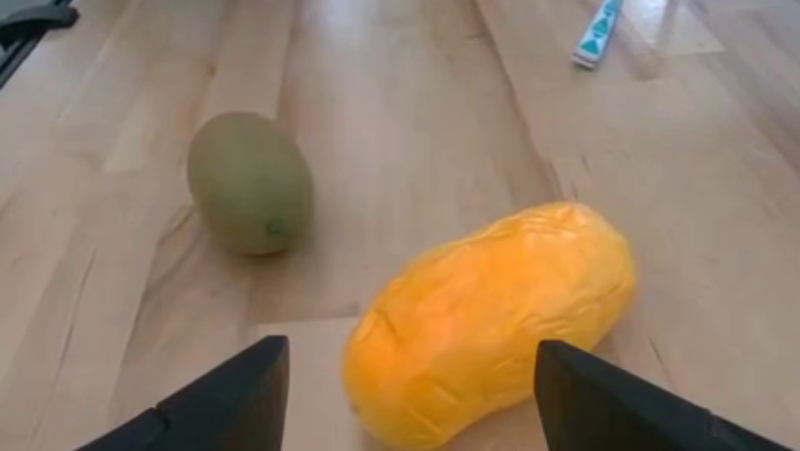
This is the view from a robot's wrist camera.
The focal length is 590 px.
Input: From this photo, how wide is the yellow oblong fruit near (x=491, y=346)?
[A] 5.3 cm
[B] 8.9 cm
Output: [A] 5.3 cm
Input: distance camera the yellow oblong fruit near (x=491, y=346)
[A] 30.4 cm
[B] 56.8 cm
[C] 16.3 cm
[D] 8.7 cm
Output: [C] 16.3 cm
